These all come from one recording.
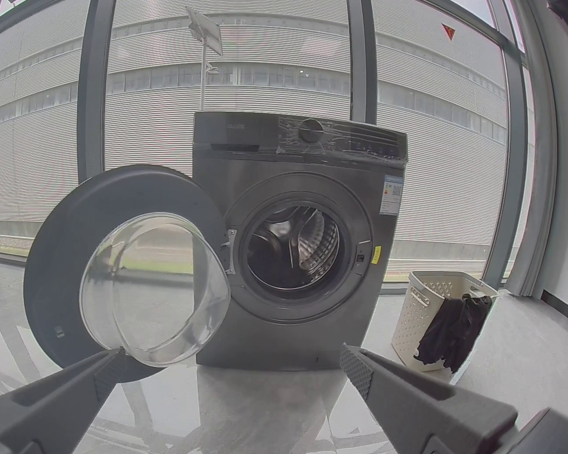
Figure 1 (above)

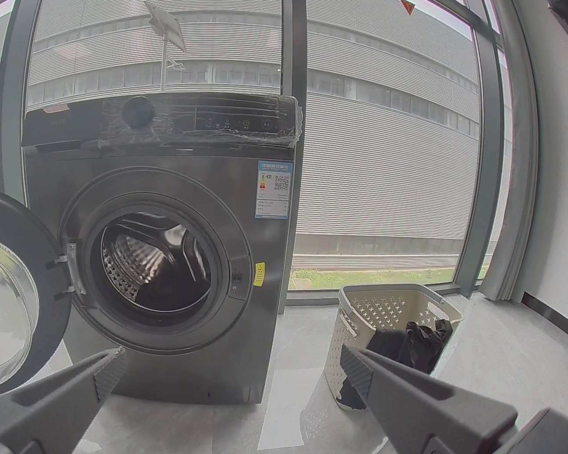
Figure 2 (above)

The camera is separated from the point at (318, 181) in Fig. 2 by 1148 millimeters.
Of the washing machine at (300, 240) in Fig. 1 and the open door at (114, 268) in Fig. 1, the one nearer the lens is the open door.
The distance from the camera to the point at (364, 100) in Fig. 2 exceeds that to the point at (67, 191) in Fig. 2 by 770 millimeters.
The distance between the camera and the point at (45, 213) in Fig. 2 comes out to 322 millimeters.
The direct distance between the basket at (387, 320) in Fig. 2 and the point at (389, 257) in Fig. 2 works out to 638 millimeters.
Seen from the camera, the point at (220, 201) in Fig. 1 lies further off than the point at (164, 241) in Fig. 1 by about 189 millimeters.
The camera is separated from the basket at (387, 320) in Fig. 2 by 836 millimeters.
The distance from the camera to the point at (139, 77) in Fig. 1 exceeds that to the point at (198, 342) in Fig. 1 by 553 millimeters.
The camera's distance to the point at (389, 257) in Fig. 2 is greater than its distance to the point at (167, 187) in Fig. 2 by 1008 millimeters.
